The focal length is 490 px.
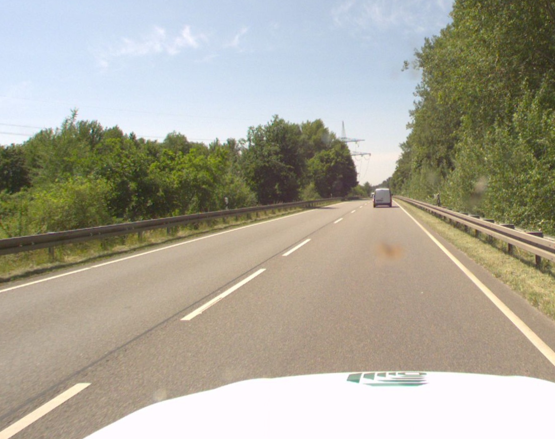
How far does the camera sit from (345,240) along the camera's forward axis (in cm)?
1496

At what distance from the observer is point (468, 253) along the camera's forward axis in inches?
415

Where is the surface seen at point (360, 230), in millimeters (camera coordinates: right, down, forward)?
(3315, 416, 18714)

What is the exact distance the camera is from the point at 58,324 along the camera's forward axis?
650cm

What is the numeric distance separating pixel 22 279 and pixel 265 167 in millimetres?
37383

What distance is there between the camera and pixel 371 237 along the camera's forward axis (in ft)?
51.8

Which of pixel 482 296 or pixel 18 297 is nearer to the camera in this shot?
pixel 482 296

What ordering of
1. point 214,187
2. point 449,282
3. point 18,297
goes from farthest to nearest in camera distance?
point 214,187
point 18,297
point 449,282

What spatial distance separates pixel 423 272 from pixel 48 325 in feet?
18.9

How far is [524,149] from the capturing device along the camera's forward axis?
47.2ft

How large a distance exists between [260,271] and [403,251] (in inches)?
159

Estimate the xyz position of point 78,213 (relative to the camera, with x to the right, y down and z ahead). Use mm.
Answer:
(-6424, -254, 18409)

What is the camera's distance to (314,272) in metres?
9.23

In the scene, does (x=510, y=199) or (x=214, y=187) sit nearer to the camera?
(x=510, y=199)

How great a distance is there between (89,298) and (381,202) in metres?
37.6

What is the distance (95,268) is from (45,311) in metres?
3.86

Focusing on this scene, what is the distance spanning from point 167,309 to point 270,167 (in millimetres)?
40750

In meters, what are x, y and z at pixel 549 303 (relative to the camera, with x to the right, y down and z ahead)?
(3.44, 1.06, 5.72)

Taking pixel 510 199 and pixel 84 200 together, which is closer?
pixel 510 199

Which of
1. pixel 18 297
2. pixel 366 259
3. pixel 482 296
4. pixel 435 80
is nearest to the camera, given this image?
pixel 482 296

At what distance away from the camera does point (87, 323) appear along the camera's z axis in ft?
21.1

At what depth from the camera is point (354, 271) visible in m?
9.25

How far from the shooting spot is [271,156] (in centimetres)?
4517
